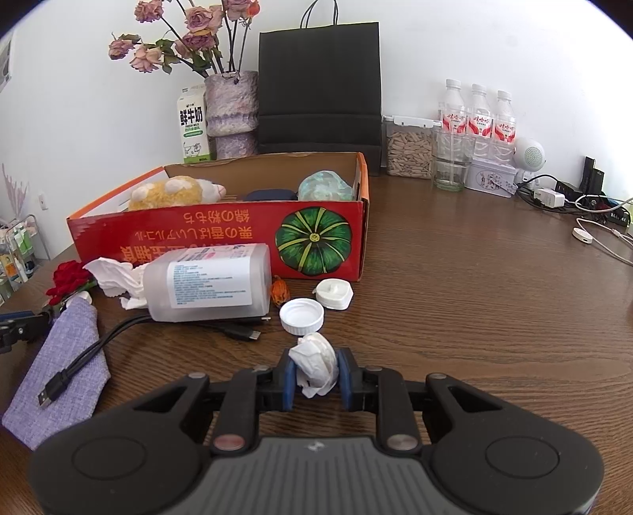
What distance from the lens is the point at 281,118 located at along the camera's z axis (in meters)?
0.531

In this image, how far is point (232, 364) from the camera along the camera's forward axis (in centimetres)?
17.5

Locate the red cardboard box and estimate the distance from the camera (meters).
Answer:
(221, 238), 0.231 meters

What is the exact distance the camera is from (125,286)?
0.670ft

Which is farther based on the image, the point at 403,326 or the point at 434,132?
the point at 434,132

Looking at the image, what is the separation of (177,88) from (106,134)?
14.33 inches

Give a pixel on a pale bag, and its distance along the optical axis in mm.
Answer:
(324, 186), 293 mm

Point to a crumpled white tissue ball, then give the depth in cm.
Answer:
(315, 363), 11.8 cm

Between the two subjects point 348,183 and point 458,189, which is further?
point 458,189

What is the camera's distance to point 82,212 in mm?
263

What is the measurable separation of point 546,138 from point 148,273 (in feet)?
2.664

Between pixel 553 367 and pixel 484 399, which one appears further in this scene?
pixel 553 367

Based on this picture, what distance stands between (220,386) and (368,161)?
54.9 cm

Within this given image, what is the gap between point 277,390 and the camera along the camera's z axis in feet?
0.314

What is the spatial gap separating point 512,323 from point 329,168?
12.58 inches

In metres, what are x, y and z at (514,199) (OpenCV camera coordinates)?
(0.388, -0.170, 0.465)

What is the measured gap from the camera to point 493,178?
1.548 ft

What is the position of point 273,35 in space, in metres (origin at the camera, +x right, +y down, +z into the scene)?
(-0.090, -0.516, 0.436)

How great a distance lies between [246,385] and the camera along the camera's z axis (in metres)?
0.083

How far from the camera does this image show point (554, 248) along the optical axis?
0.988ft

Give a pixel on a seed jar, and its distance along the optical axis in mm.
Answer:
(409, 149), 515 mm
